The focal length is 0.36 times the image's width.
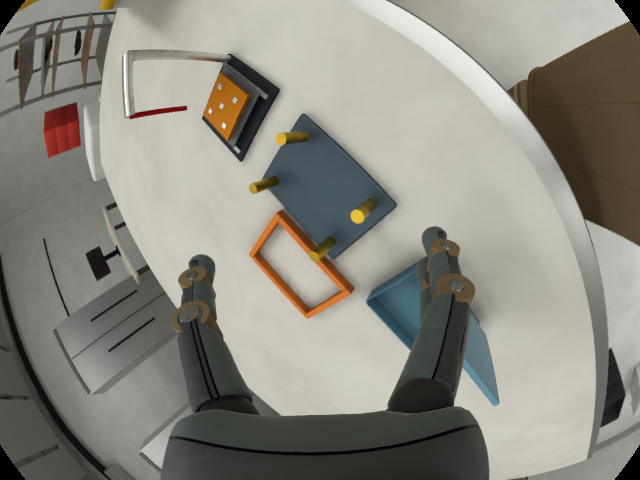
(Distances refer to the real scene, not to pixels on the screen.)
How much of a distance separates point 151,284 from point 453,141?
3407mm

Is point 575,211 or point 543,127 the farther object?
point 543,127

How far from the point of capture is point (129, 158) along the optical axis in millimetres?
714

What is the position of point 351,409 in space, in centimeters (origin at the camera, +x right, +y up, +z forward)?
(10.2, -55.1, 59.8)

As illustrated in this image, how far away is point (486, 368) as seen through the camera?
0.554 ft

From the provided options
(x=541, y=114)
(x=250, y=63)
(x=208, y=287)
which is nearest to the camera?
(x=208, y=287)

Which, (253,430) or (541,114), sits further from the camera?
(541,114)

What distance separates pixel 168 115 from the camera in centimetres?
44.7

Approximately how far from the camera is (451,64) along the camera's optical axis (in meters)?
0.169

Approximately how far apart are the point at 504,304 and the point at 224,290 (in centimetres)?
67.5

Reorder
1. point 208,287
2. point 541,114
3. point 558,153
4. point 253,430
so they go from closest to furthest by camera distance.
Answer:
point 253,430, point 208,287, point 558,153, point 541,114

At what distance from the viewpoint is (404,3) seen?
0.611 m

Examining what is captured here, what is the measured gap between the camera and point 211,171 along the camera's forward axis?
0.437 m

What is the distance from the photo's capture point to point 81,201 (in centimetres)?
339.5

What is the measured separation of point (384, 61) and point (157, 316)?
128.43 inches

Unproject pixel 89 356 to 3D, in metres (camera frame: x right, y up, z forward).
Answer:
(-2.735, -1.382, 1.453)

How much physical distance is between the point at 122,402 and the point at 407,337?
4940 millimetres

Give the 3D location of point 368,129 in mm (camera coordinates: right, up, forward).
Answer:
(59, 135, 254)

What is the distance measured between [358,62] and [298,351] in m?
0.632

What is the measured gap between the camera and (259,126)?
0.325 metres

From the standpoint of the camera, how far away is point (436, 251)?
0.296ft

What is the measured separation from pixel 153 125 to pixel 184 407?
10.366ft

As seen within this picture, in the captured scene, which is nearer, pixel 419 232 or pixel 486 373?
pixel 486 373
